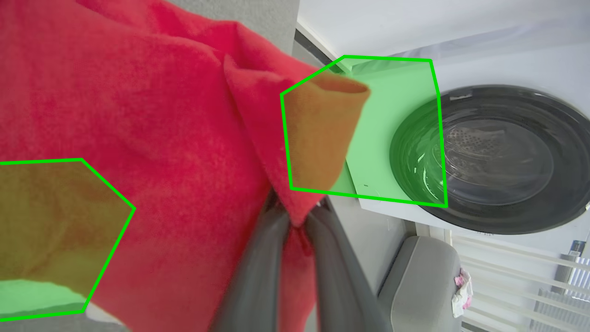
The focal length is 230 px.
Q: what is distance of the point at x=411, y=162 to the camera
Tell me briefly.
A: Maybe 69.0 cm.
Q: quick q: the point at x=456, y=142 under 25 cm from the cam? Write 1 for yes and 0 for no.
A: 0
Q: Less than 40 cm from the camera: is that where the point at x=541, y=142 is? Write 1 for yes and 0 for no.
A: 0
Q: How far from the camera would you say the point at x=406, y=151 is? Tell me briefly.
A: 67.3 cm from the camera.
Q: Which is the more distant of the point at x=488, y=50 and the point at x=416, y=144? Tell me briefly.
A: the point at x=416, y=144
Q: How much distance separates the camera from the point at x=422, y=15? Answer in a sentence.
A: The camera is 55.1 cm from the point at x=422, y=15.
